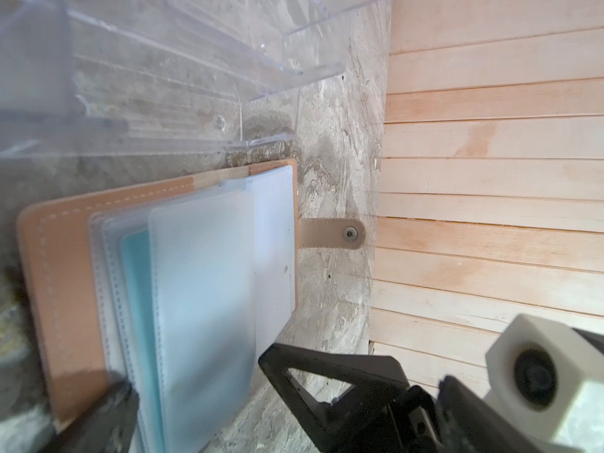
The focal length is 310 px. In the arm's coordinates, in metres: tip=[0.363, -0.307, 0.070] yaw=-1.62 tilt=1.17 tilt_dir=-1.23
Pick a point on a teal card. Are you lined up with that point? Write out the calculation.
Teal card: at (134, 292)
Where the gripper would land, going straight down: (182, 359)
Error right in the picture ~ -0.018 m
Error up in the picture ~ 0.030 m
Picture right, in the arm's axes = (cos(yaw), sin(yaw)) = (cos(-1.62), sin(-1.62)) = (-0.049, -0.999)
Picture up, in the arm's axes = (-sin(yaw), cos(yaw)) = (0.999, -0.049)
Move = error right * picture right + error up * picture up = -0.018 * (-0.049, -0.999) + 0.030 * (0.999, -0.049) = (0.031, 0.017) m
Target = tip + move = (0.363, -0.307) + (0.031, 0.017) = (0.394, -0.290) m
Distance to move = sqrt(0.031**2 + 0.017**2) = 0.035 m
Lined up (within 0.02 m)? 0.035 >= 0.02, so no
